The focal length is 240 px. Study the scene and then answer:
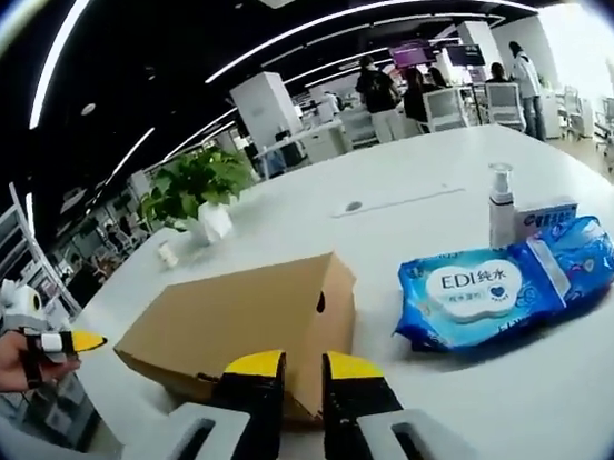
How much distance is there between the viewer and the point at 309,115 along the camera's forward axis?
5.578 meters

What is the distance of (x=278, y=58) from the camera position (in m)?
4.325

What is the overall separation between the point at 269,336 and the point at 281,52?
19.057 feet

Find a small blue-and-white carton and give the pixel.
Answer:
(547, 220)

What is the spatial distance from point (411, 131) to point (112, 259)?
6.179 metres

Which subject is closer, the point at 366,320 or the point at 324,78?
the point at 366,320

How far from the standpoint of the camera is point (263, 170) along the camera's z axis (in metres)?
4.137

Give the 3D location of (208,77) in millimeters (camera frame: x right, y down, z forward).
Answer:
(-1823, -2914, 3469)

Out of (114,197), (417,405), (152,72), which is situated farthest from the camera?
(114,197)

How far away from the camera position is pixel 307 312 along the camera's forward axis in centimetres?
16.5

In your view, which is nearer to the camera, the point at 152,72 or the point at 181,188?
the point at 181,188

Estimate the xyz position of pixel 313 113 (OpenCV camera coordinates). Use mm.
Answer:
(166, -3008, 5561)

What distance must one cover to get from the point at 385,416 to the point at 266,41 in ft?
14.701

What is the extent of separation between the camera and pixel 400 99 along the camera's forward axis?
247.0 cm

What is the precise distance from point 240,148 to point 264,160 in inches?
85.98

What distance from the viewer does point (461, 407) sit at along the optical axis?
0.402 ft

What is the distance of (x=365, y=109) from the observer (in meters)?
2.800

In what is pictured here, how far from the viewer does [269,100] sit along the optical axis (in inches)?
193.73

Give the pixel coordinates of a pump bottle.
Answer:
(502, 206)
